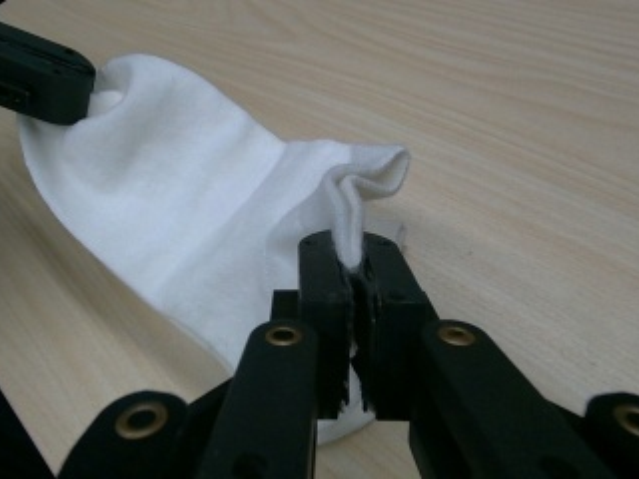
Could you estimate how far the surface at (420,180) is from the camera?
=> 196 millimeters
Estimate how far from the lens the surface at (114,130) is.
=> 163 millimeters
Depth-wise, which is further back, the surface at (556,322) or the surface at (414,38)?
=> The surface at (414,38)
Range to the surface at (498,284)?
=> 165 millimeters
Tell me how far into the scene the surface at (26,392) sits, measured from the camera.
=> 172 millimeters
